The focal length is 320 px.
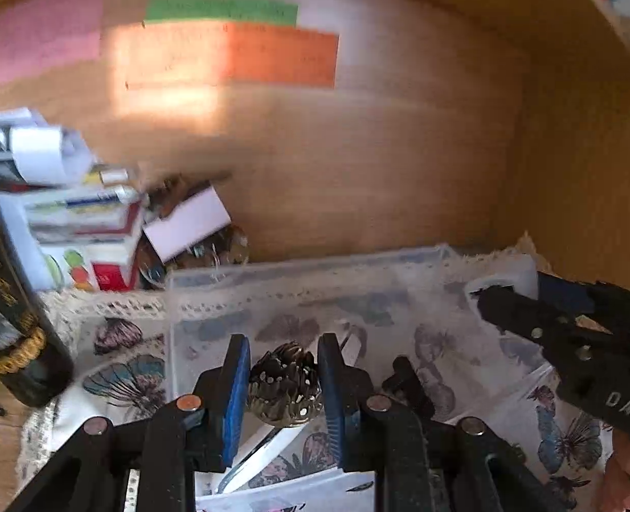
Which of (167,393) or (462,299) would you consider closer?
(167,393)

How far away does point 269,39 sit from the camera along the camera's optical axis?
0.811 feet

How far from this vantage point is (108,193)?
18.8 cm

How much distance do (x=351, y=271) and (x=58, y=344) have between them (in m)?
0.298

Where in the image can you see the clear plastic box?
(306, 274)

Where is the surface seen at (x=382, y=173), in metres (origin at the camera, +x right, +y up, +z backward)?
(0.084, 0.100, -0.370)

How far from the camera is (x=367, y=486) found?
0.161 meters

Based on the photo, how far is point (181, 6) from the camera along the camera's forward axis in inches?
7.90

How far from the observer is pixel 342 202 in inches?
14.70

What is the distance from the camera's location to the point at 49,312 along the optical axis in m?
0.183

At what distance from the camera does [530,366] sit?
261 millimetres

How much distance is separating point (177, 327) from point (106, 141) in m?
0.197

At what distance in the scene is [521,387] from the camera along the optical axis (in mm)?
237

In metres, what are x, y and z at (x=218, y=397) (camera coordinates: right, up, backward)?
(-0.026, -0.039, -0.077)

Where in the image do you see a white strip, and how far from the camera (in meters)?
(265,451), 0.149 meters

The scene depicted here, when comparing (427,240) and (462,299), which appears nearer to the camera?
(462,299)

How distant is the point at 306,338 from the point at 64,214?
8.67 inches

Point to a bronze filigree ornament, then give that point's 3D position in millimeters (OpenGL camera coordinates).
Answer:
[284,387], at (-11, -51, -114)

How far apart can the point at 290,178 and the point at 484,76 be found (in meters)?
0.301

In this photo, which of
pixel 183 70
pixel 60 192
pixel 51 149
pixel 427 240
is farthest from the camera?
pixel 427 240
